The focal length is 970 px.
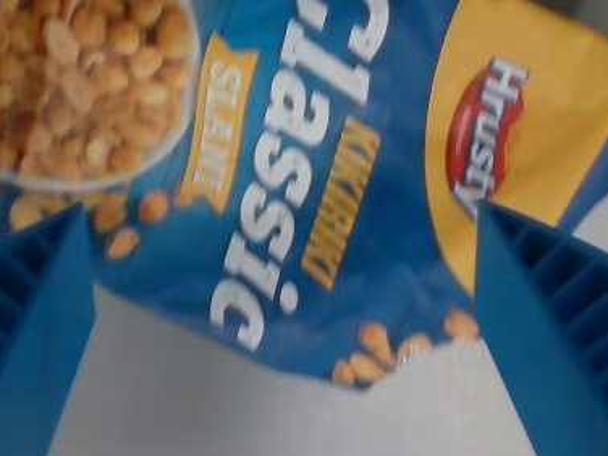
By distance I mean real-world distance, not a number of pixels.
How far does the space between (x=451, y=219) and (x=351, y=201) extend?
0.031 meters

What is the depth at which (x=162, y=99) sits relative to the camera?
0.296 m

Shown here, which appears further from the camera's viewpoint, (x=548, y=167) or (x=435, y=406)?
(x=435, y=406)

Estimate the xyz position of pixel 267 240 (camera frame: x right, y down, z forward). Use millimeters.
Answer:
(-12, 4, 310)

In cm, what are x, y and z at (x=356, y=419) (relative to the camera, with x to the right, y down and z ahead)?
(1.9, 7.0, 35.9)

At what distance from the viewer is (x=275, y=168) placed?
0.992ft

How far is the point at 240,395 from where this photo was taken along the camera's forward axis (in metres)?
0.354

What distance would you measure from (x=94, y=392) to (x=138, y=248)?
0.213 feet

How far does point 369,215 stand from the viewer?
301 millimetres

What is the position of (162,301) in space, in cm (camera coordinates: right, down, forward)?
(-4.7, 2.4, 32.1)

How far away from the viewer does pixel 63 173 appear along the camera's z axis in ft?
1.015

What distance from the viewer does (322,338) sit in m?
0.314

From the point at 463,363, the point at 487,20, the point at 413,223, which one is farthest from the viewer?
the point at 463,363

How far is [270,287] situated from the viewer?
0.312 meters

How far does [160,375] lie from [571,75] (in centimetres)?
17.4

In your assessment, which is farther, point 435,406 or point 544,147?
point 435,406

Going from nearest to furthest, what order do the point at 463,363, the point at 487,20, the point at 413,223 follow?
the point at 487,20, the point at 413,223, the point at 463,363

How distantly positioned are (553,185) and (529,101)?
0.026 meters

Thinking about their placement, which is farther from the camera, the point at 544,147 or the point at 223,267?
the point at 223,267

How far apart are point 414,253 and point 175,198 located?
7.8 cm

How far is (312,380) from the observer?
0.352 m

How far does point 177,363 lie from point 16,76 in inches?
4.53

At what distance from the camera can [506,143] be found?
0.286m
